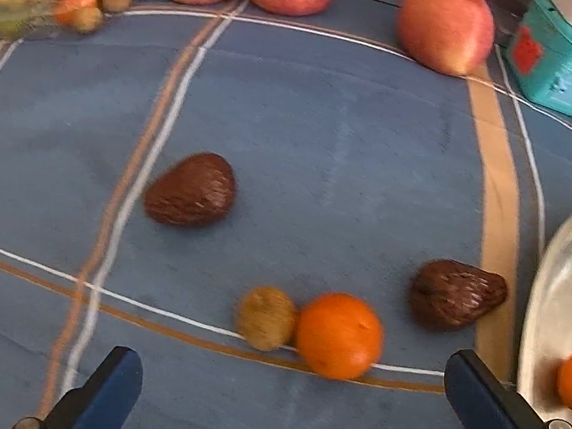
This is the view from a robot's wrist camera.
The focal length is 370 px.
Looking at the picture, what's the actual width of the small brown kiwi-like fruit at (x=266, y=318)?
Roughly 2.5 centimetres.

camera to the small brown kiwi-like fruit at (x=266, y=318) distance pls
I'd estimate 14.3 centimetres.

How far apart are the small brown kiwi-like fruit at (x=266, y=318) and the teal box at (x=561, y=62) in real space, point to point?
It comes to 28.6 centimetres.

